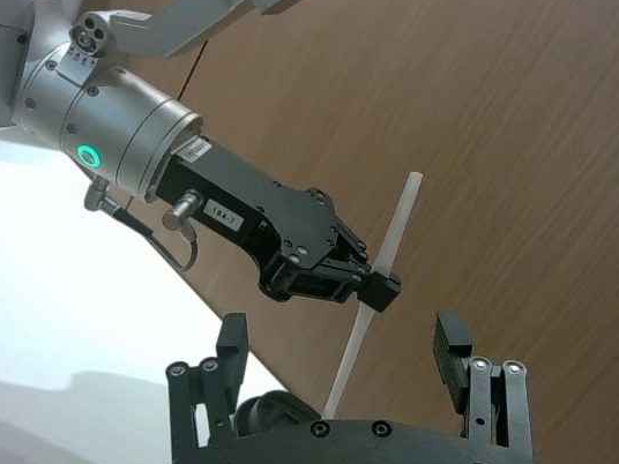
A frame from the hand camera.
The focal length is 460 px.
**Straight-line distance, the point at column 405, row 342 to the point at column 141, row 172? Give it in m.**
0.354 metres

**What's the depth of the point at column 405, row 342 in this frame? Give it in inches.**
19.2 inches

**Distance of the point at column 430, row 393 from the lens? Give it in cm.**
47.2 centimetres

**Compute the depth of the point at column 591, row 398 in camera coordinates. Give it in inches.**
15.5 inches

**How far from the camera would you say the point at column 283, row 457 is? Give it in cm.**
10.6 centimetres

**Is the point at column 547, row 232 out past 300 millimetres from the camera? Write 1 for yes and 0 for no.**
1

